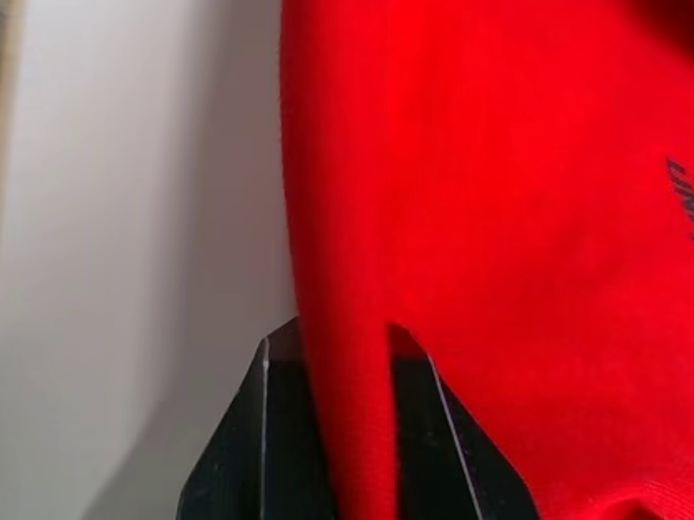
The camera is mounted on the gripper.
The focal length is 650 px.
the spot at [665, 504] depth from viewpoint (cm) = 9.7
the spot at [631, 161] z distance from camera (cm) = 14.1
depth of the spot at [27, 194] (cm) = 10.1
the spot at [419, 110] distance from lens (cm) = 12.2
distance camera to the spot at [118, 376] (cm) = 9.5
